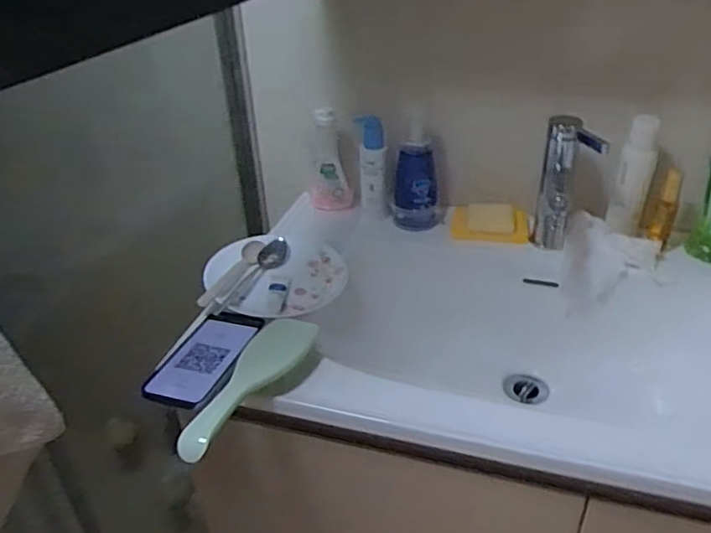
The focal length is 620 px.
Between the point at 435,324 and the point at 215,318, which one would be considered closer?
the point at 215,318

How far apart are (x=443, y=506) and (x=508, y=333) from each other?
1.406 feet

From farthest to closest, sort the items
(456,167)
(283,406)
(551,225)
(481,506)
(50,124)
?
(481,506), (456,167), (551,225), (283,406), (50,124)

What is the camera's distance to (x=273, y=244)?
872mm

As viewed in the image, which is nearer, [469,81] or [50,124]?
[50,124]

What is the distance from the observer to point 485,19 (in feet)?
2.928

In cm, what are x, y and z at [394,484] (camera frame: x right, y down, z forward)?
(7.2, 40.4, 115.1)

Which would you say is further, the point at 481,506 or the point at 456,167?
the point at 481,506

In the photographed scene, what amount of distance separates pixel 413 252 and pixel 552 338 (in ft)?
0.761

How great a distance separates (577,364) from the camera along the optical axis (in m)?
0.870

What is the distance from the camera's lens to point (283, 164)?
1.116 m

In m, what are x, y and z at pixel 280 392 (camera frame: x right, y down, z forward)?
(-0.079, 0.133, 0.658)

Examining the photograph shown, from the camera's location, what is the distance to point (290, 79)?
42.43 inches

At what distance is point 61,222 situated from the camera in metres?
0.729

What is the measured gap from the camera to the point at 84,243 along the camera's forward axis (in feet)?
2.674

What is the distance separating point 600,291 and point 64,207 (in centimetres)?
69.3

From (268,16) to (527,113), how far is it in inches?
17.20

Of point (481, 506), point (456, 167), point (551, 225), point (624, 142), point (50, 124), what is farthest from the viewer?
point (481, 506)

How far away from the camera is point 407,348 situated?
87.0cm

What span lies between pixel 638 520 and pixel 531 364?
0.233 meters

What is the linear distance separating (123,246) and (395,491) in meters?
0.655

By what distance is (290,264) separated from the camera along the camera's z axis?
85.2 cm

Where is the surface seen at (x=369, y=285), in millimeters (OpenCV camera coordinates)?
(19, 26, 857)
